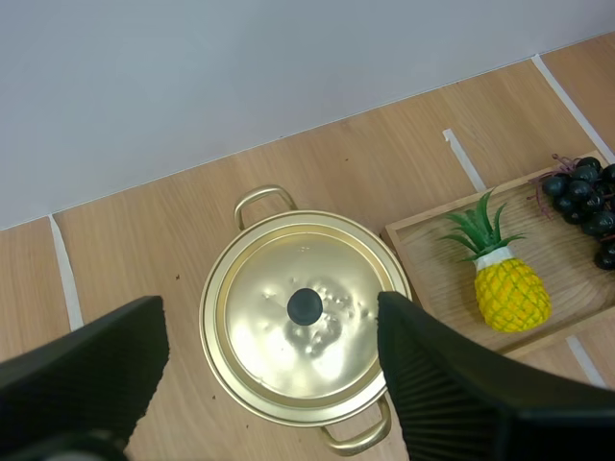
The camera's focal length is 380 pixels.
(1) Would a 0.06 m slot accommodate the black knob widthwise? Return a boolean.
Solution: true
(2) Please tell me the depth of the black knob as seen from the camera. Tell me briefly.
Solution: 0.278 m or so.
